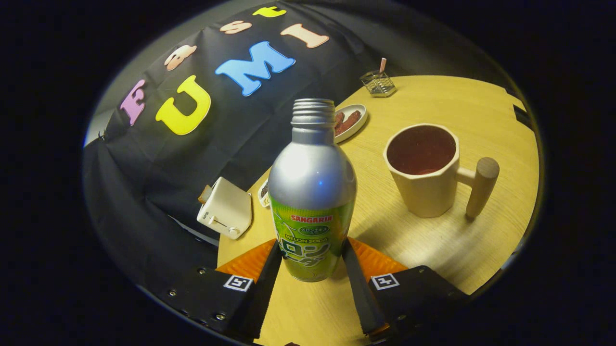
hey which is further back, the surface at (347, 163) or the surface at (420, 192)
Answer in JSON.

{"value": "surface at (420, 192)"}

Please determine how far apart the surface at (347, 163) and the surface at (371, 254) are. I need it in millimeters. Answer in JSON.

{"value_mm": 83}

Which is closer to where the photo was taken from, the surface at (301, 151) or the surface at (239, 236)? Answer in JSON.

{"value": "surface at (301, 151)"}

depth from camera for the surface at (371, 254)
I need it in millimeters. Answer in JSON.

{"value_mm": 105}

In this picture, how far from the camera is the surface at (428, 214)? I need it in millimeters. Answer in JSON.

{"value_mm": 148}

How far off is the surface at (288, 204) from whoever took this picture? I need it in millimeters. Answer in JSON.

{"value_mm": 88}

